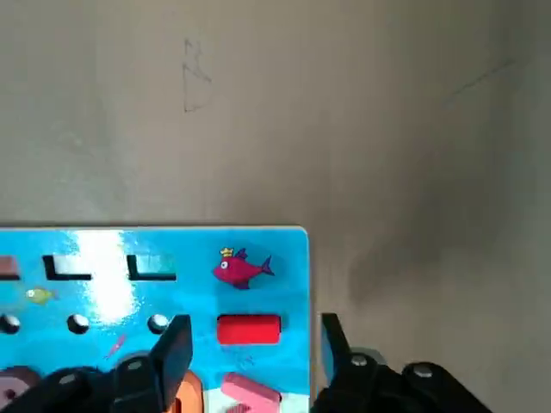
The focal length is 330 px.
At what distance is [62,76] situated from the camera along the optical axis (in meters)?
0.158

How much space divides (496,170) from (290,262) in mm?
108

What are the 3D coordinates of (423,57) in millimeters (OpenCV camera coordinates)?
(66, -68, 149)

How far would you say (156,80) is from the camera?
156 mm

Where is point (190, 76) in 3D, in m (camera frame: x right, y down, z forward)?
(-0.040, -0.062, 0.155)

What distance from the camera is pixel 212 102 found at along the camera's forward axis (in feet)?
0.516

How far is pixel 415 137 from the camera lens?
0.156m

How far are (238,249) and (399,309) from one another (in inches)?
3.56

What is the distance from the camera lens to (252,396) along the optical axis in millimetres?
179

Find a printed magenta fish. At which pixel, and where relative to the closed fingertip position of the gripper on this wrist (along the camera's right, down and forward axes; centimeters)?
[243,266], offset (-0.9, -2.5, 1.6)

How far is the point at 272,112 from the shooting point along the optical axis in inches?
6.18

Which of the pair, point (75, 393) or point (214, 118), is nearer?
point (75, 393)

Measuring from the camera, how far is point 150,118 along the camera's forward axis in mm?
160

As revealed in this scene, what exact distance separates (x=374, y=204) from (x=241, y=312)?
0.089m

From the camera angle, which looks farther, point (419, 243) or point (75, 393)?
point (419, 243)

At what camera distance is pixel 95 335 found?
0.609ft

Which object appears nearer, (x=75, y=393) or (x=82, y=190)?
(x=75, y=393)

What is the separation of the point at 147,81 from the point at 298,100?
0.072 m
